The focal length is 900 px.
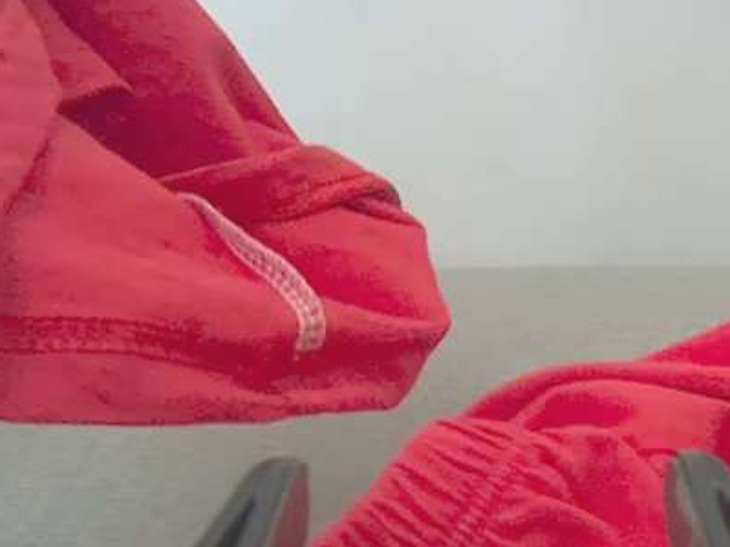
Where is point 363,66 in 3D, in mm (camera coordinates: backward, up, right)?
(-648, 136, 2)

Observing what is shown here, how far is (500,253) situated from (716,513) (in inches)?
22.00

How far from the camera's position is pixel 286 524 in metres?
0.100

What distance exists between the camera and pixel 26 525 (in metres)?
0.325

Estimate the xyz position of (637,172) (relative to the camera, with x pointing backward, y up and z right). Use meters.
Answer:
(-0.573, 0.066, 0.174)

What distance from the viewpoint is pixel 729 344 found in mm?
188

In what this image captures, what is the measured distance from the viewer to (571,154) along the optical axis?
59.2 cm

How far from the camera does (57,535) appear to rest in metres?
0.313

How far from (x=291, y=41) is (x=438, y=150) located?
0.125 meters

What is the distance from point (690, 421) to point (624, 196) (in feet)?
1.463

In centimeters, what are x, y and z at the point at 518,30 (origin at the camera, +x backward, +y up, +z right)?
(-58.2, 14.8, 9.7)

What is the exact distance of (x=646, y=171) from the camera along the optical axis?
22.47 inches

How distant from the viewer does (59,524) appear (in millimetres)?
319

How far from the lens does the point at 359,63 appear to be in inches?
25.52

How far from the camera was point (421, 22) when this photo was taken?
613 millimetres
